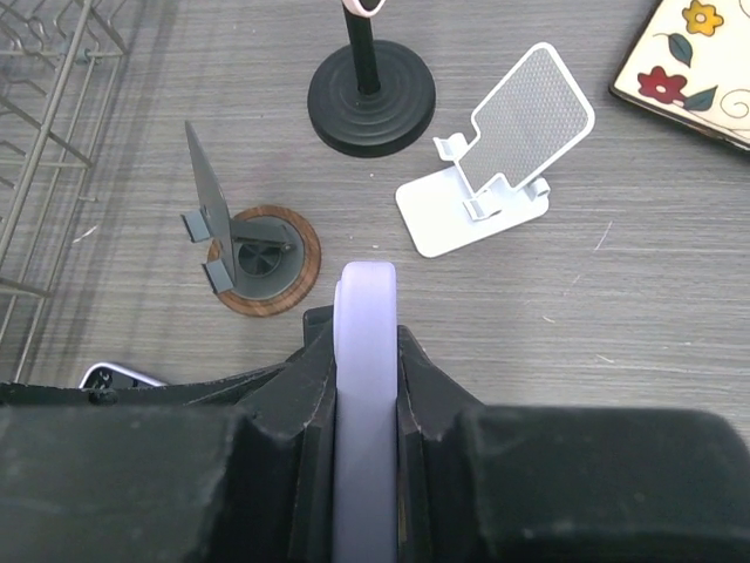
I need the 3D location of the phone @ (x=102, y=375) in the camera's coordinate frame (x forward, y right, z up). What is it in metres?
Answer: (0.349, -0.210, -0.073)
